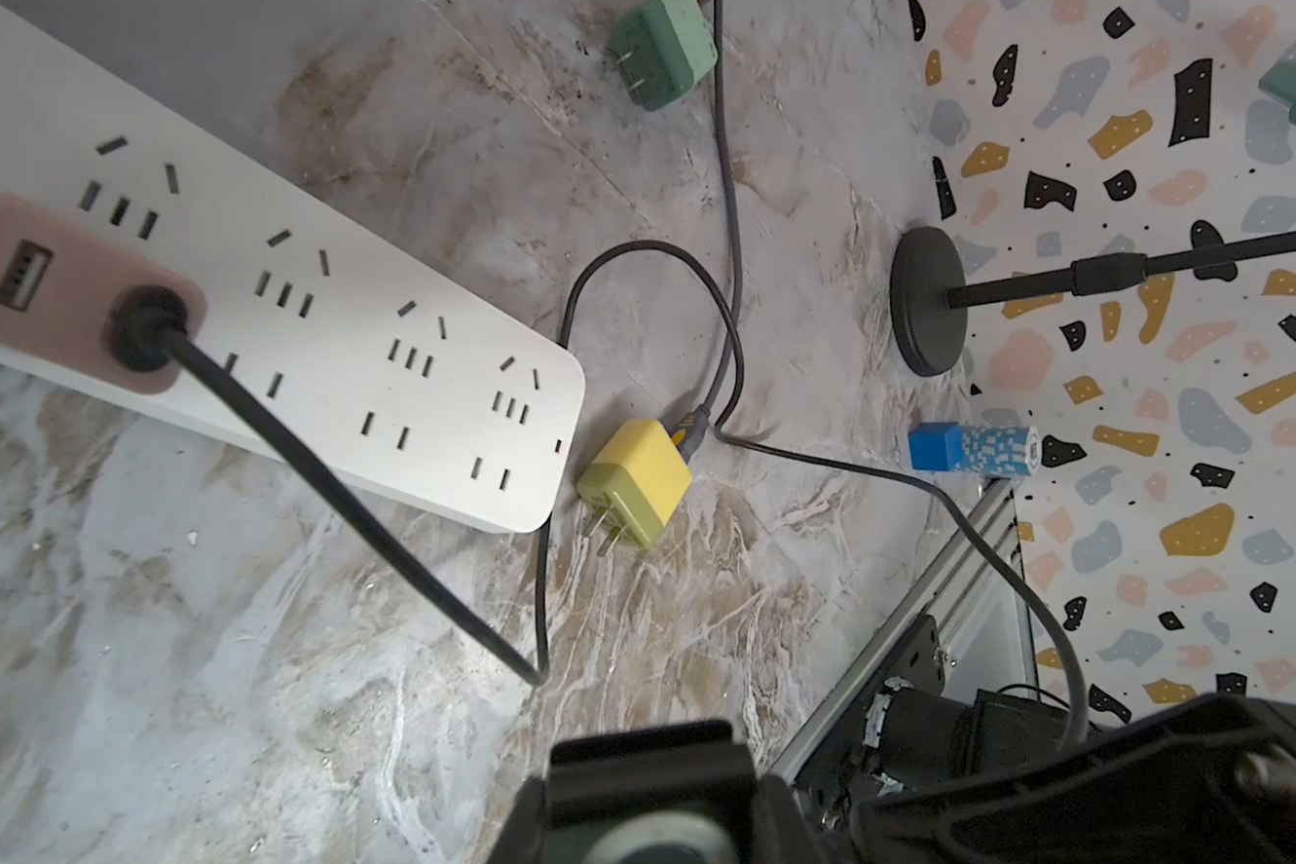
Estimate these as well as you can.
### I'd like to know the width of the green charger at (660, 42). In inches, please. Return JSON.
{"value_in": 2.0}

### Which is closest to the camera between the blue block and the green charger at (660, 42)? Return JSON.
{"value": "green charger"}

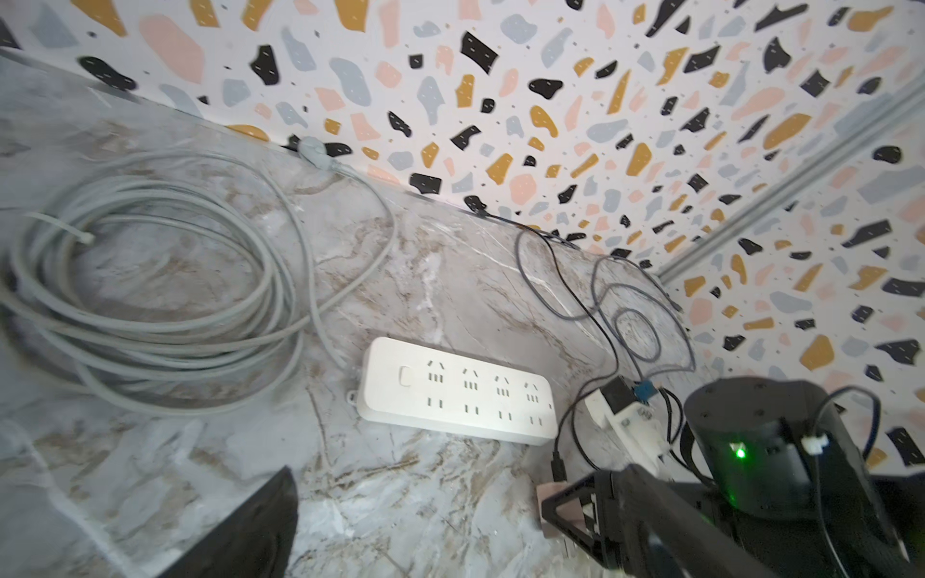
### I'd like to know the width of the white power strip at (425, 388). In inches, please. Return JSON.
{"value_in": 3.1}

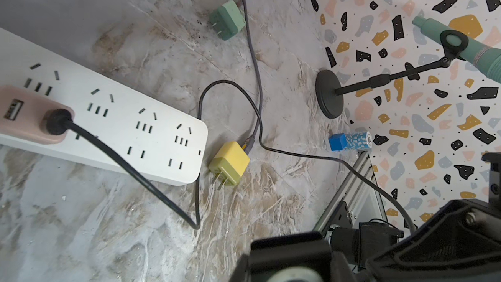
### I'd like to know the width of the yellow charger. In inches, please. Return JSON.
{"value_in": 1.8}

